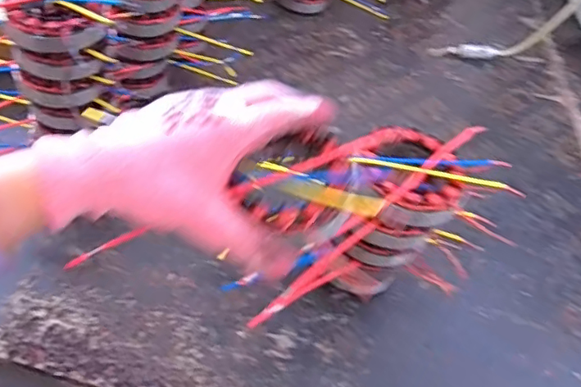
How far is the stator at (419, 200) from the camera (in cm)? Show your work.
Edge pixels: (417, 132), (432, 229)
Actual size ≈ 7.7 cm
Size in pixels = √((432 − 417)² + (229 − 132)²) = 98 px
Focal length ≈ 550 px
Depth = focal length × actual size ÷ size in pixels = 550 × 7.7 ÷ 98 = 43.2 cm
